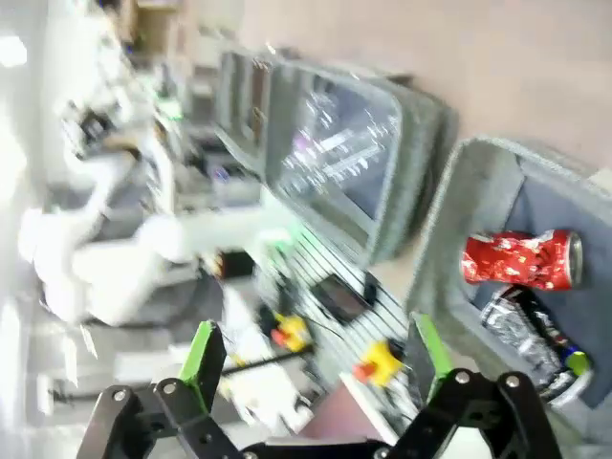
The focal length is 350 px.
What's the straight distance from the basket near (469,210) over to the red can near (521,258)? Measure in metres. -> roughly 0.09 m
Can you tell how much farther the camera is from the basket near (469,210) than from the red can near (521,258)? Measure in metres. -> roughly 0.07 m
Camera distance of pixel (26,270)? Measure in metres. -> roughly 2.95 m
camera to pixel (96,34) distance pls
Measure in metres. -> roughly 3.59 m
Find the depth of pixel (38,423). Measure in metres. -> roughly 2.39 m
